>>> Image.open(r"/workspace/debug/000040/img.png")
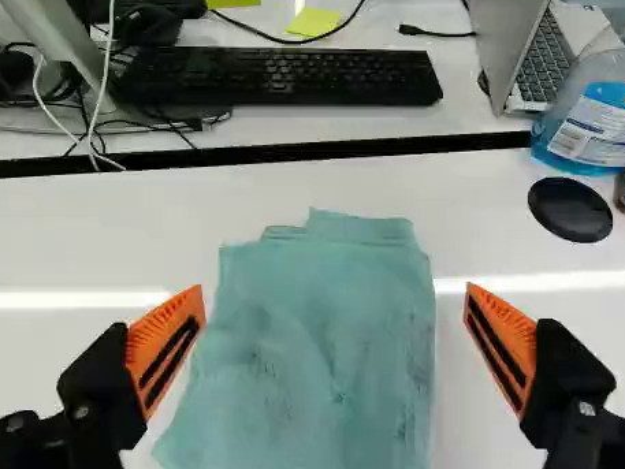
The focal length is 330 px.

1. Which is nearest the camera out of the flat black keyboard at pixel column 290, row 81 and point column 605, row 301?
Point column 605, row 301
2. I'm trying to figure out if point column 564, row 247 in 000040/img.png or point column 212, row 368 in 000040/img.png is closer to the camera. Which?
Point column 212, row 368 in 000040/img.png
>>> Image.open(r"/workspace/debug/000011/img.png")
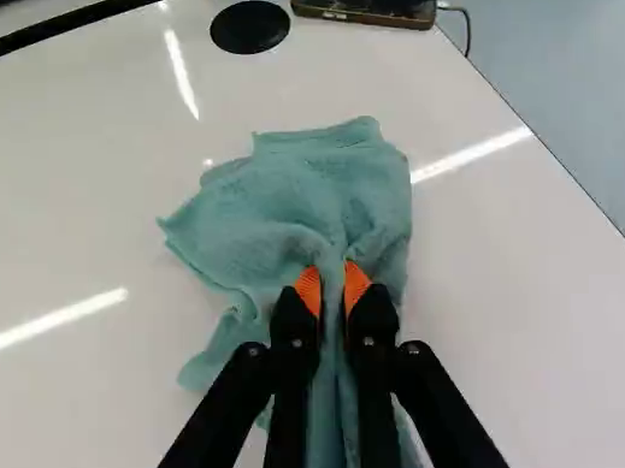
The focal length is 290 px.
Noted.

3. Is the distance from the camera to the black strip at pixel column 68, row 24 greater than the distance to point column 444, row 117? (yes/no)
Yes
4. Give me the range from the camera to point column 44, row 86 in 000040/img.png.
42.9cm
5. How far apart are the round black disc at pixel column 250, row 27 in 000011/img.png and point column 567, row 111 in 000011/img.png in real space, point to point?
153.5cm
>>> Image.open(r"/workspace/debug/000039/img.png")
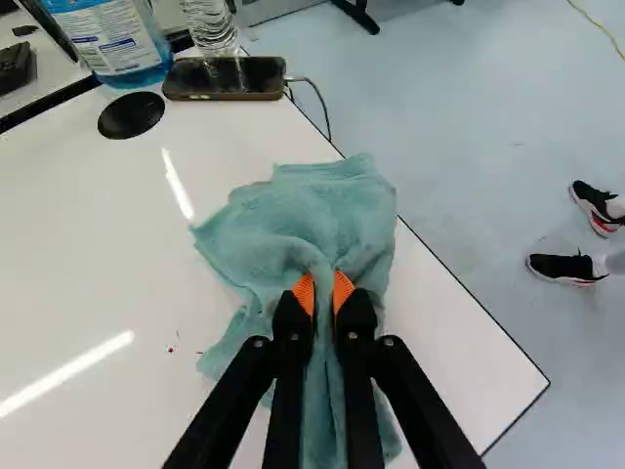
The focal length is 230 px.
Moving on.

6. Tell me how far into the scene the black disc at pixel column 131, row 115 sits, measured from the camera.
30.5cm
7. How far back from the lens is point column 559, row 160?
126.5cm
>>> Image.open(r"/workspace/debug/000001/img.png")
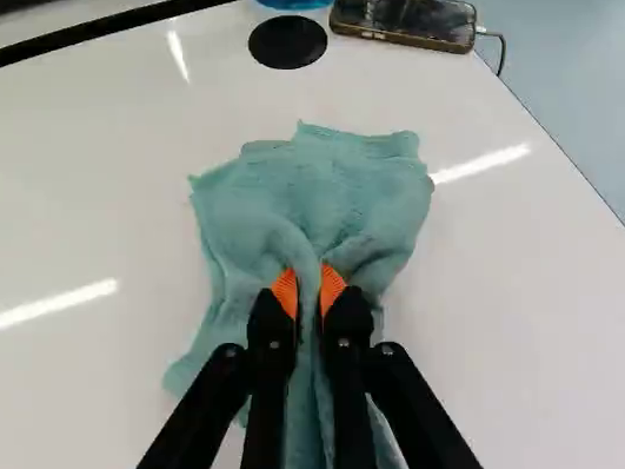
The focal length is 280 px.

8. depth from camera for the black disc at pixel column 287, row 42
31.3cm
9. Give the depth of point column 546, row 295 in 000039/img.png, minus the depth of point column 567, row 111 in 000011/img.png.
-21.3cm
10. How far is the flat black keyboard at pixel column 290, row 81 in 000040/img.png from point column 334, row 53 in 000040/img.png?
9.3cm
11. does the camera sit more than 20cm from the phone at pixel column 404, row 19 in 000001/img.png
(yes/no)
Yes
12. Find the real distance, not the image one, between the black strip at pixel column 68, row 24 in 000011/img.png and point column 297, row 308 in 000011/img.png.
45.8cm
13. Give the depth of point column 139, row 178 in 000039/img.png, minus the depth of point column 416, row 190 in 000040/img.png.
-11.2cm
